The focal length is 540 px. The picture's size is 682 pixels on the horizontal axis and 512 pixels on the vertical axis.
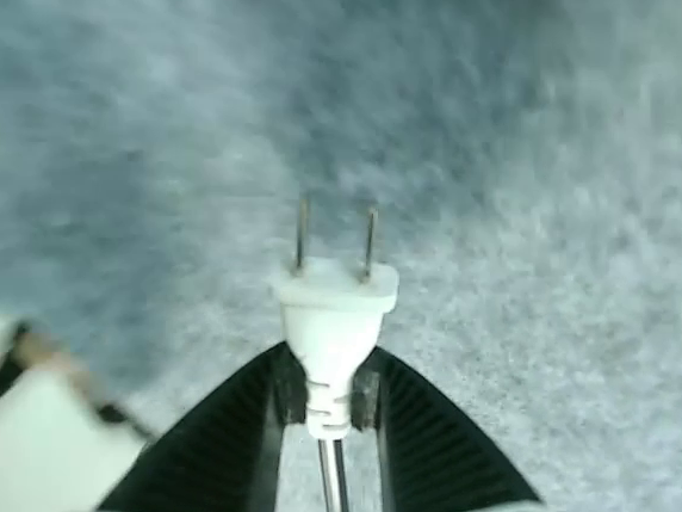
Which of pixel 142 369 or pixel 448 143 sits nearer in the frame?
pixel 448 143

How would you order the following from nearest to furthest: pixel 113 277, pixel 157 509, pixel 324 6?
pixel 157 509 < pixel 324 6 < pixel 113 277

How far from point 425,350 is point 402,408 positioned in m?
0.044

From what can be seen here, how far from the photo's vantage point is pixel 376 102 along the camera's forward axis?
0.118 m

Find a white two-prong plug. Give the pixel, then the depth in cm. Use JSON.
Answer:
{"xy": [333, 310], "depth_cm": 11.0}

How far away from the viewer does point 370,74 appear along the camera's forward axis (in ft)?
0.378

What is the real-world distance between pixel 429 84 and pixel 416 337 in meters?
0.066

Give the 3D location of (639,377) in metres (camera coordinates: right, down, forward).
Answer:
(0.082, 0.034, 0.145)

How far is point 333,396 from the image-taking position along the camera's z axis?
0.390ft

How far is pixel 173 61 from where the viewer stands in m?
0.117

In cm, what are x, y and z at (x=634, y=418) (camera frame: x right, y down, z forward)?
(8.4, 4.7, 15.1)

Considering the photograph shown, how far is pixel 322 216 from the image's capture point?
131mm

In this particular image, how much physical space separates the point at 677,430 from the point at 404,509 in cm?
11.3

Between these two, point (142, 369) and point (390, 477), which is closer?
point (390, 477)

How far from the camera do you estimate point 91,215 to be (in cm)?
13.4

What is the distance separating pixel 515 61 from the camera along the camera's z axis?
112 mm

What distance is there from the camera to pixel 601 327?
139 mm

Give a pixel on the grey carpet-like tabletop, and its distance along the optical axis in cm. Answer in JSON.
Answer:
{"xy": [549, 269], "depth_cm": 13.3}

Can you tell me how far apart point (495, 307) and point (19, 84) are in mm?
123
